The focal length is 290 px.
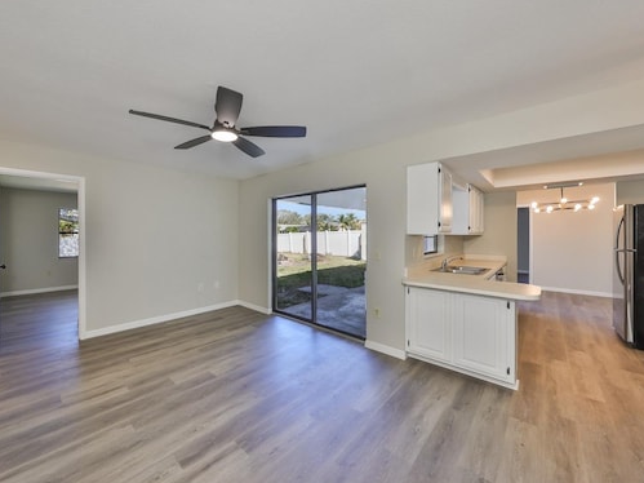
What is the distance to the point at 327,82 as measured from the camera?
205 centimetres

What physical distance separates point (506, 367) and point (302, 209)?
3.14 meters

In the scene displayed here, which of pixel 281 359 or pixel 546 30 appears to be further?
pixel 281 359

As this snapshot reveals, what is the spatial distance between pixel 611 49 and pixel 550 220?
6619 millimetres

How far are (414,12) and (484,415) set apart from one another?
2.76 metres

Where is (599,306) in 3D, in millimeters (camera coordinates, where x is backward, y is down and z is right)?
(-6062, 1159, 4957)

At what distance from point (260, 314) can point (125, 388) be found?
8.32 ft

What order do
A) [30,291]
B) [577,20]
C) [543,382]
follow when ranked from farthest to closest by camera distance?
1. [30,291]
2. [543,382]
3. [577,20]

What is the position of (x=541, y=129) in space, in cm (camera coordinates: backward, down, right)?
(-260, -92, 175)

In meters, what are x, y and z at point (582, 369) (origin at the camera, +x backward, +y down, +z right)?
(-3.35, 1.28, 2.57)

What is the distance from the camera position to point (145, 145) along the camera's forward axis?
3241 millimetres

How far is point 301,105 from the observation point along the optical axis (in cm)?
237

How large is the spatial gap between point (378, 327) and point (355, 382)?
941mm

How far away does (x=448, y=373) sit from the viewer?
10.3 ft

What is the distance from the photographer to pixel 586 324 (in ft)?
16.2

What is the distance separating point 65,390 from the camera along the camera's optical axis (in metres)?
2.39

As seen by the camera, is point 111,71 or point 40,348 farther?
point 40,348

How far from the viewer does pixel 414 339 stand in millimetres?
3412

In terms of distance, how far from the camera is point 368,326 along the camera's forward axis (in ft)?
12.3

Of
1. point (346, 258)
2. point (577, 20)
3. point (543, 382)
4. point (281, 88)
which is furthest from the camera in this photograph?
point (346, 258)

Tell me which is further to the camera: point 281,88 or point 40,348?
point 40,348

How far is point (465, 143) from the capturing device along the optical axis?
2982mm

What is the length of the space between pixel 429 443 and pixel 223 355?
2.16 meters
